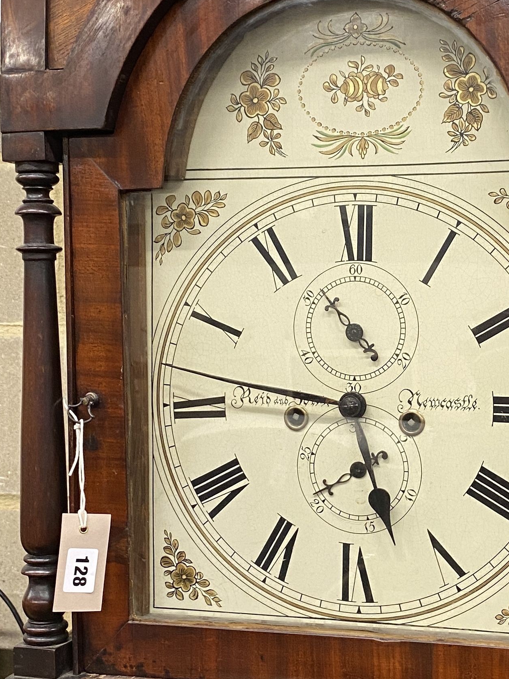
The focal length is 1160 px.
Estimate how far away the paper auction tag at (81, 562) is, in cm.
83.2
